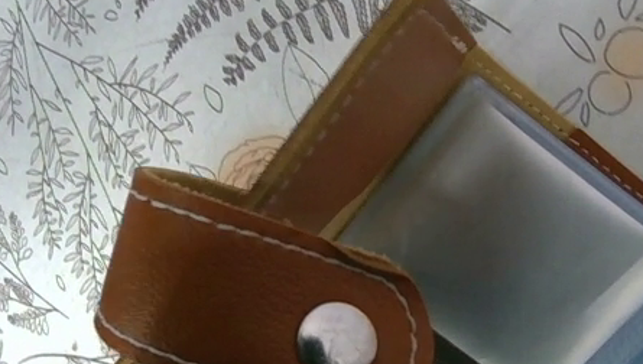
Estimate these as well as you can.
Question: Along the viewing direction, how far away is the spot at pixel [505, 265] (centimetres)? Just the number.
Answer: 13.4

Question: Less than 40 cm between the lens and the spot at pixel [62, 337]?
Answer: yes

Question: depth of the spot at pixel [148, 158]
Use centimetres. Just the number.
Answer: 19.2

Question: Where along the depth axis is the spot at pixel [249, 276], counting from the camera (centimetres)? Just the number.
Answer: 7.8

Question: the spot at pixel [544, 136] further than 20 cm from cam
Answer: no

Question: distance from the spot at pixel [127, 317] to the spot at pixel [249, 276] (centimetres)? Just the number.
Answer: 1.7

